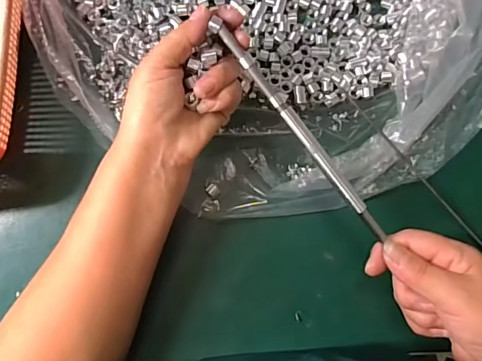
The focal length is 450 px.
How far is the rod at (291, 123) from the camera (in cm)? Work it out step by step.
Endpoints: (211, 20), (386, 239)
True size ≈ 21.3 cm
Size in pixels = √((386 − 211)² + (239 − 20)²) = 280 px
Distance from the camera = focal length × true size / size in pixels = 450 × 21.3 / 280 = 34.2 cm
